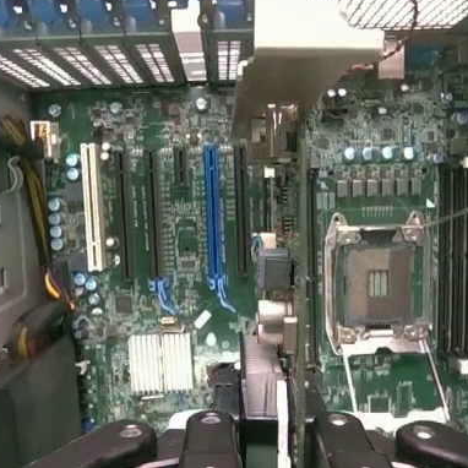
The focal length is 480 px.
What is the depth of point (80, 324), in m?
0.338
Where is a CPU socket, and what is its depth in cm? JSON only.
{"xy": [375, 276], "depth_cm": 34.6}
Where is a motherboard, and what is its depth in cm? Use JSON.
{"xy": [184, 223], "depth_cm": 33.9}
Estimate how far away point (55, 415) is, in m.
0.292
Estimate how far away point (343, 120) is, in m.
0.335
